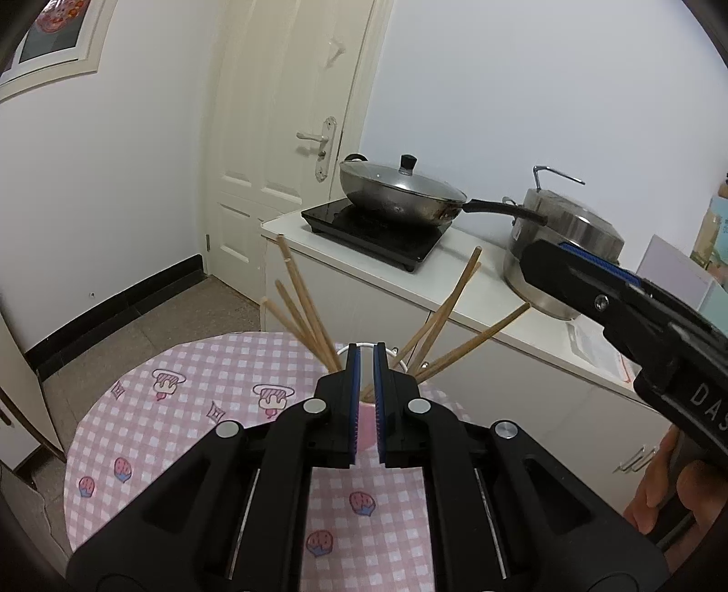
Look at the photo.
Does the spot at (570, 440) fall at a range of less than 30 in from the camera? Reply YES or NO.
YES

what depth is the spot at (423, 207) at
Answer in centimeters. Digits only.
54.1

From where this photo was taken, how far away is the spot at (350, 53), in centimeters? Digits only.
74.3

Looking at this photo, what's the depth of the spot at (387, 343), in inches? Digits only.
21.3

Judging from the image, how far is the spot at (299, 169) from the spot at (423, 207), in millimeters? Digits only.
684

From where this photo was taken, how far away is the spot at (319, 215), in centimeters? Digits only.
57.3

